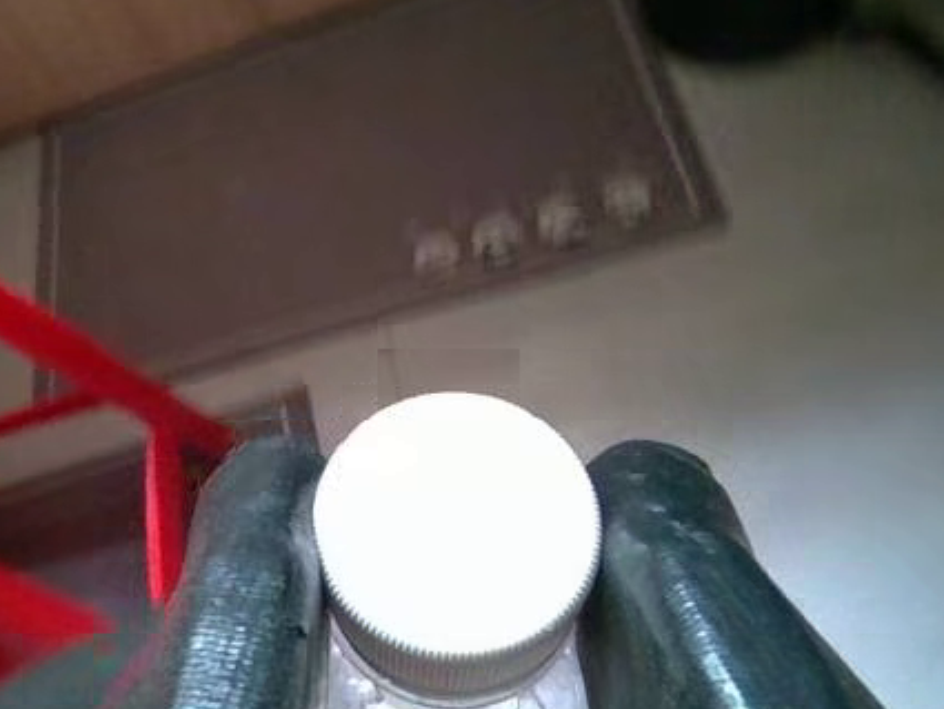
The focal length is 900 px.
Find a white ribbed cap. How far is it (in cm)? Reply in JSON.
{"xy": [454, 505], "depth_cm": 8.3}
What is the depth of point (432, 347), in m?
0.89
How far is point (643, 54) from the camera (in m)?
0.95
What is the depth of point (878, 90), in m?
0.88
